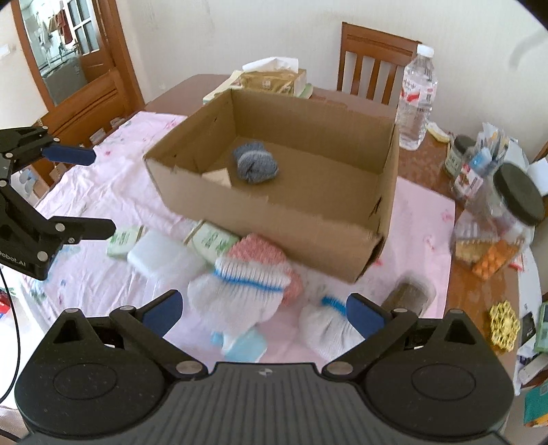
Give the 3D distance separating the spot at pixel (x=55, y=283) and the spot at pixel (x=402, y=385).
[a] 22 cm
[b] 45 cm
Answer: [b] 45 cm
Is the spot at pixel (x=126, y=162) more in the foreground than the spot at pixel (x=209, y=331)?
[a] No
[b] Yes
Answer: [a] No
Tell me how far into the scene the spot at pixel (x=402, y=385) sits, measured from the camera.
[a] 3 cm
[b] 2 cm
[c] 4 cm
Answer: [c] 4 cm
How far away from the viewer does the spot at pixel (x=233, y=295) sit?
[a] 11 cm
[b] 22 cm
Answer: [b] 22 cm
Give me the depth of the spot at pixel (x=160, y=172).
[a] 29 cm
[b] 62 cm
Answer: [a] 29 cm
